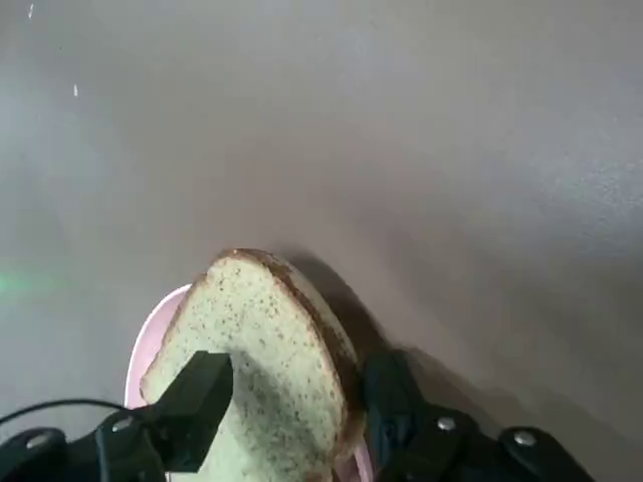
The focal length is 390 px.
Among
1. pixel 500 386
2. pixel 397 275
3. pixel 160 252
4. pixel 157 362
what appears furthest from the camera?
pixel 160 252

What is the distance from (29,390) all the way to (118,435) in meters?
0.50

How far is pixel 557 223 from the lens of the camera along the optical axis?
14.0 centimetres

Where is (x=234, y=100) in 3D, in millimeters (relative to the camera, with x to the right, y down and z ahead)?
(-57, -91, 244)

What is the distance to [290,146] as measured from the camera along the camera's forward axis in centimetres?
21.6

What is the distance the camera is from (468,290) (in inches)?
6.24

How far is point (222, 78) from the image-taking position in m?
0.25

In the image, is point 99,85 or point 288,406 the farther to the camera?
point 99,85

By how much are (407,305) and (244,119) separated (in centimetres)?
15.0

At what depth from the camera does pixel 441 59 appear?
165 millimetres

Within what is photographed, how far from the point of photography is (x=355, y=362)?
0.15m

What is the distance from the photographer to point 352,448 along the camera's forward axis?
0.15m

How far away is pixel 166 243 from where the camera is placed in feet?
0.95

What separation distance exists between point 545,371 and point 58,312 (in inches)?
17.86

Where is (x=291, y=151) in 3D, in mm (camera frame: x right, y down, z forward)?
(-18, -52, 216)

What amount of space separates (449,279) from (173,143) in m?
0.22

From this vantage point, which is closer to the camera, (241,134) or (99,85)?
(241,134)

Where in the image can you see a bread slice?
[263, 360]
